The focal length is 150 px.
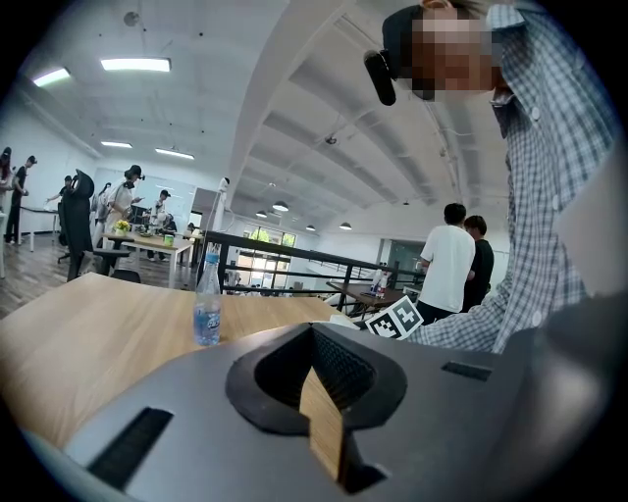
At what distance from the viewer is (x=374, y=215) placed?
5438 mm

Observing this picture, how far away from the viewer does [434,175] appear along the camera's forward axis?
9.431ft

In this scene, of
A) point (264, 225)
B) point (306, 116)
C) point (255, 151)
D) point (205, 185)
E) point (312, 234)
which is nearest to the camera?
point (306, 116)

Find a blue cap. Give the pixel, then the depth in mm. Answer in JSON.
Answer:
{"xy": [211, 257], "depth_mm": 296}

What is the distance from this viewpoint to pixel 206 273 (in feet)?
0.962

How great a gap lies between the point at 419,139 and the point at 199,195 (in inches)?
254.57

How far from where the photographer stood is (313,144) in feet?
10.510

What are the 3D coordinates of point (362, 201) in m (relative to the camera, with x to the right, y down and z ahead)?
(2.062, -2.049, 5.661)

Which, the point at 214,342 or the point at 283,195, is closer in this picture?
the point at 214,342

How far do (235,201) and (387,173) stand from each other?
6.076 metres

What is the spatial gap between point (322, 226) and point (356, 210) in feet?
5.793

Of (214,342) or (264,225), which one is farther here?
(264,225)

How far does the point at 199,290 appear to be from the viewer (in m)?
0.283

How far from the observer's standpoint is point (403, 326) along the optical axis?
0.727 feet

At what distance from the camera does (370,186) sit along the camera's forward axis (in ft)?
14.249

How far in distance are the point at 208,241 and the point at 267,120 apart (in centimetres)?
331.3

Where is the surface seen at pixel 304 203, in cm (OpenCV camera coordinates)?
(-31.9, -217.9, 645.7)

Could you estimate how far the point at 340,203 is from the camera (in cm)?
610.2
